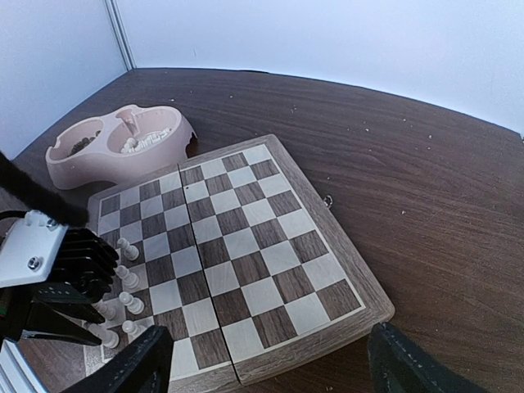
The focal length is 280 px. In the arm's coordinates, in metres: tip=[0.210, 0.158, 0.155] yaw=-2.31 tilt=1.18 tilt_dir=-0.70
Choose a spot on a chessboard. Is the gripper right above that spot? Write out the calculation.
Chessboard: pixel (257, 282)
Going straight down, the gripper lands at: (286, 380)
Offset right in the image ≈ -0.022 m
Offset up in the image ≈ 0.087 m
Image right, in the arm's axes = (cos(yaw), sin(yaw)) = (cos(-2.31), sin(-2.31)) = (-0.674, -0.739)
Image up, in the arm's axes = (-sin(yaw), cos(yaw)) = (0.739, -0.674)
Move = offset right × image right + offset up × image up = -0.022 × (-0.674, -0.739) + 0.087 × (0.739, -0.674) = (0.079, -0.042) m
Goal = tip + move = (0.210, 0.158) + (0.079, -0.042) = (0.289, 0.116) m
Distance to move = √(0.079² + (-0.042)²) = 0.089 m
Lined up (within 0.02 m)? 0.089 ≥ 0.02, so no
